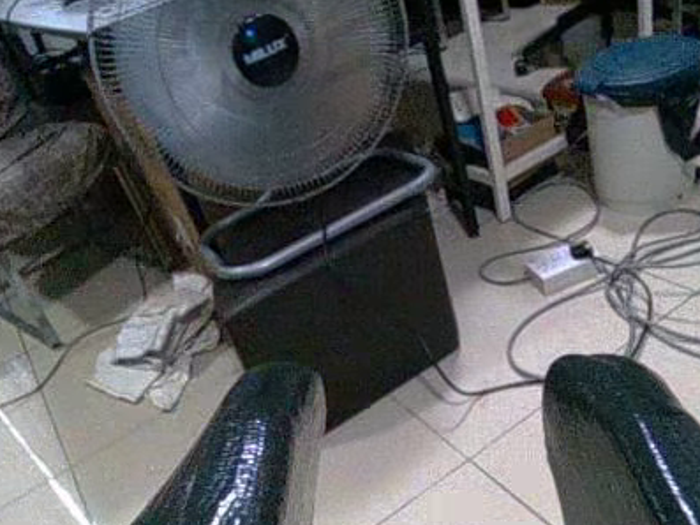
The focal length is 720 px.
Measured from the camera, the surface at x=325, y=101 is 107.7 centimeters away.
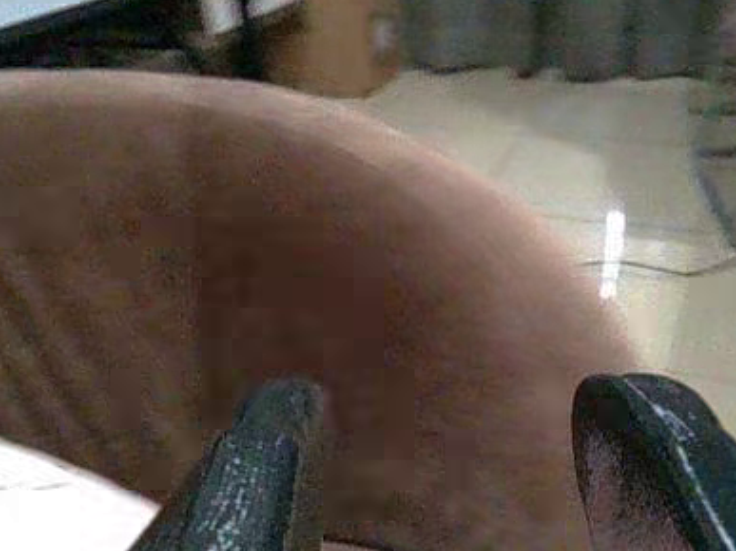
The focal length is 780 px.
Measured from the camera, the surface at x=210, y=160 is 51.5 centimeters away.
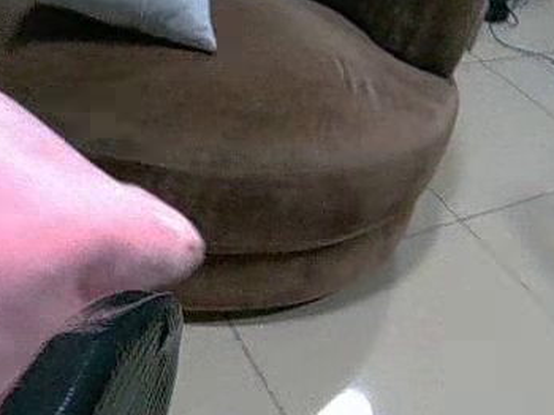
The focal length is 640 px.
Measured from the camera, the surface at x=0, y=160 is 16.0 centimeters away.
